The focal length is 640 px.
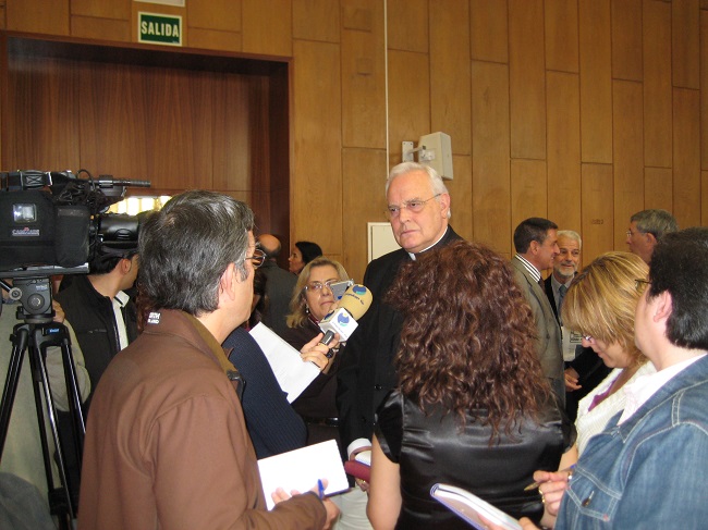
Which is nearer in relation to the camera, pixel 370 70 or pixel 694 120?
pixel 370 70

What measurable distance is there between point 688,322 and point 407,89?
16.7 ft

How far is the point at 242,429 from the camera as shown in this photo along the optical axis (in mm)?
1149

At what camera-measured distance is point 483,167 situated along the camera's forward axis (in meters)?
6.07

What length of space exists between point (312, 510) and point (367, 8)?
5218 mm

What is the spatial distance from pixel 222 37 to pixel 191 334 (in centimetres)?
454

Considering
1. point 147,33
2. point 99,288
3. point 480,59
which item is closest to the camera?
point 99,288

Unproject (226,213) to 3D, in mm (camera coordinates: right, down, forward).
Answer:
(-271, -109, 1350)

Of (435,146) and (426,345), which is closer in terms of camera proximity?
(426,345)

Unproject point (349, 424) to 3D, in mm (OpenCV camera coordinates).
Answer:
(-17, 564, 2244)

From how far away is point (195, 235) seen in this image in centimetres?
131

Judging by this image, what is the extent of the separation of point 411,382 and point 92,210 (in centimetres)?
115

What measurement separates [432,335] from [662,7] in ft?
22.2

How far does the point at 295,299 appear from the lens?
312 centimetres

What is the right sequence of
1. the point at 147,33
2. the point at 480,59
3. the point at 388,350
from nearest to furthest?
the point at 388,350
the point at 147,33
the point at 480,59

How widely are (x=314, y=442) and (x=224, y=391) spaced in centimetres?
153

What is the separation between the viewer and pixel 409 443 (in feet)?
4.38

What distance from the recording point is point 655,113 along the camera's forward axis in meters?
6.69

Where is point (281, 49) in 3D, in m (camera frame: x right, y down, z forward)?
(-0.62, -1.84, 5.44)

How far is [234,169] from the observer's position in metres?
5.80

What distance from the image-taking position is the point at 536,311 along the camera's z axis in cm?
326

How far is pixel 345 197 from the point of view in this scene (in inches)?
221

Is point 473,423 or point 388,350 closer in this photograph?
point 473,423
